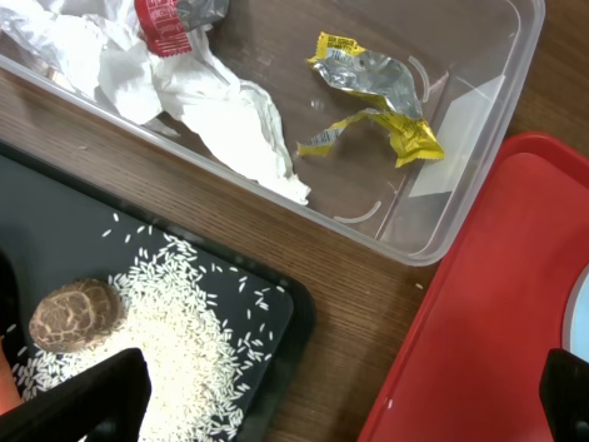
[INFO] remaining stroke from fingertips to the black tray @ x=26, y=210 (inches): 6
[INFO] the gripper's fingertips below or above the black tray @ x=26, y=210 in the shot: below
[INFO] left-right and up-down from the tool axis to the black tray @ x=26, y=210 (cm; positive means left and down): [21, 3]
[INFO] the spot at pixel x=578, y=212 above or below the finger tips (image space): above
